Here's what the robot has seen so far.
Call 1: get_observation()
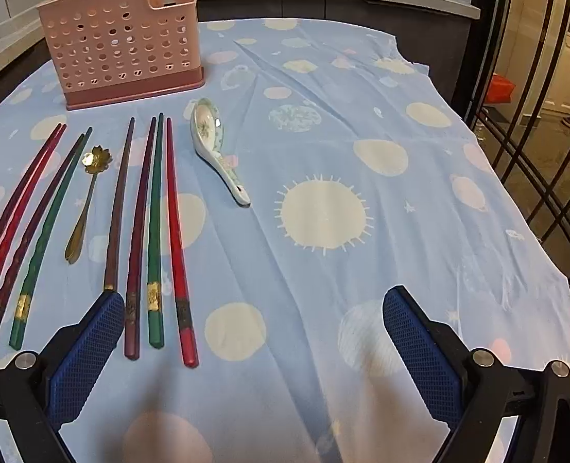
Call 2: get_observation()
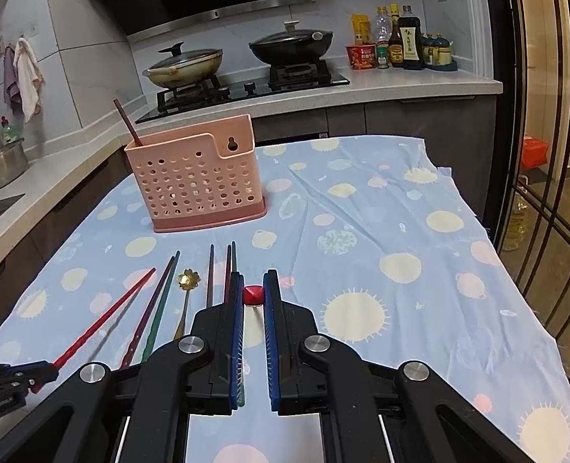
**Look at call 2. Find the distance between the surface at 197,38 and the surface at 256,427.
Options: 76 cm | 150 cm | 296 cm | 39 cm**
150 cm

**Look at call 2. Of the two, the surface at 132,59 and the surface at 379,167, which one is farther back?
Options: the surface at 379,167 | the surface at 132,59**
the surface at 132,59

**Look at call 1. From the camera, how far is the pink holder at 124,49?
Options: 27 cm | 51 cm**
27 cm

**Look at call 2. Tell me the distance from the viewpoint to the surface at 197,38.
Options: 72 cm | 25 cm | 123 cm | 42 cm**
123 cm

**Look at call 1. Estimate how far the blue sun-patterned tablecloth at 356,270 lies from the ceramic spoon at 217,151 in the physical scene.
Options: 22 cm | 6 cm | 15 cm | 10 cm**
15 cm

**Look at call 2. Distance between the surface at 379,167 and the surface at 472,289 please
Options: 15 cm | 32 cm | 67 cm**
32 cm

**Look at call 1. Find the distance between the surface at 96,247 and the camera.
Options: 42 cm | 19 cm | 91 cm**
19 cm

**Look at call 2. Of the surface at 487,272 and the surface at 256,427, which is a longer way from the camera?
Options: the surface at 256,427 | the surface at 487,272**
the surface at 487,272

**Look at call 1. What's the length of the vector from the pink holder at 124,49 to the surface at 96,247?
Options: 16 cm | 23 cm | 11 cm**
23 cm

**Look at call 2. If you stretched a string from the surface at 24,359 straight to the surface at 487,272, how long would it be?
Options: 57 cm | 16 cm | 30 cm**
57 cm

